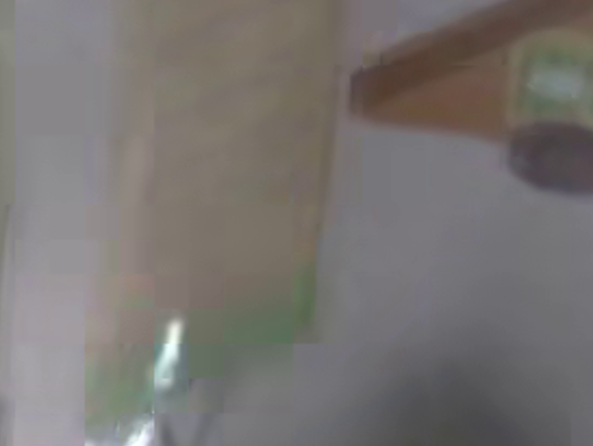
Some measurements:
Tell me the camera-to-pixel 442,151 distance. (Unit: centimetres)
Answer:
6.4 cm
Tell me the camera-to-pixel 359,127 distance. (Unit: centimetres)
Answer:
6.2 cm
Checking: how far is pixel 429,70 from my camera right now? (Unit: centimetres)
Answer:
6.4 cm
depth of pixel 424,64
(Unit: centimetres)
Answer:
6.4 cm
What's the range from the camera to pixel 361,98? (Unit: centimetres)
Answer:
6.5 cm
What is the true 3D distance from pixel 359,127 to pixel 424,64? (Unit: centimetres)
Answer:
0.7 cm
